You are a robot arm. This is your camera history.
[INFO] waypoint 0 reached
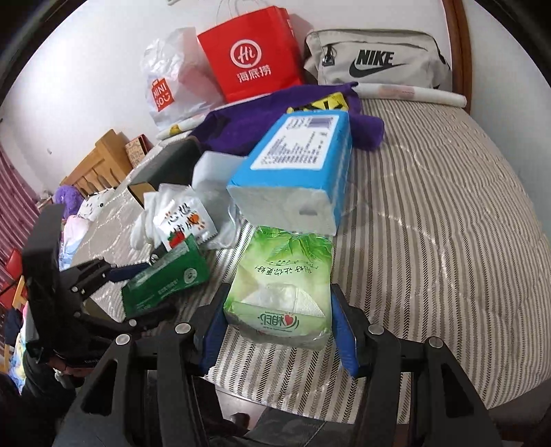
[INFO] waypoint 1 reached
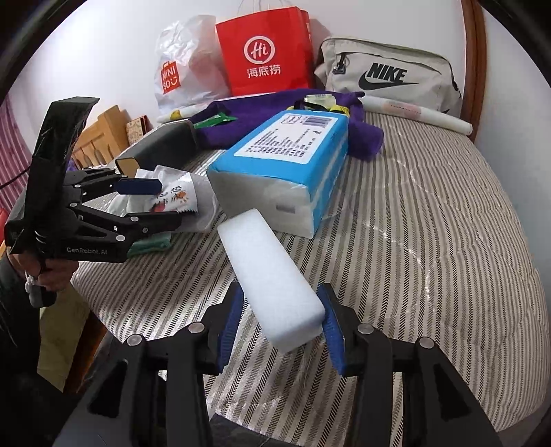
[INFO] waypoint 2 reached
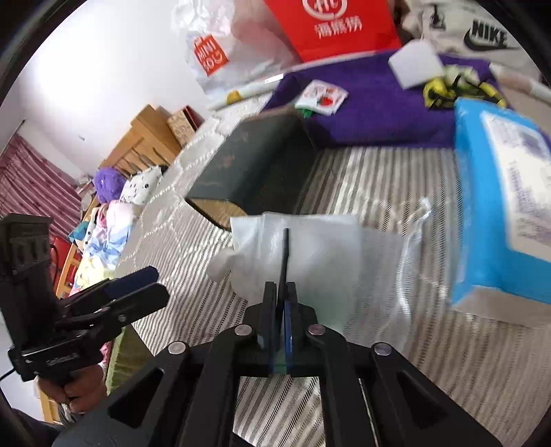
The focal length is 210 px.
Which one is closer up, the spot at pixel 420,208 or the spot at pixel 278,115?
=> The spot at pixel 420,208
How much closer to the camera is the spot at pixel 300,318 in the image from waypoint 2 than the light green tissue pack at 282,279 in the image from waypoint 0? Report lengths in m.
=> 0.021 m
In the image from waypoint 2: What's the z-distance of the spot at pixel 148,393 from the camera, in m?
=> 0.044 m
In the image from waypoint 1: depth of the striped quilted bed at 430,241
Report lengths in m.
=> 0.156 m
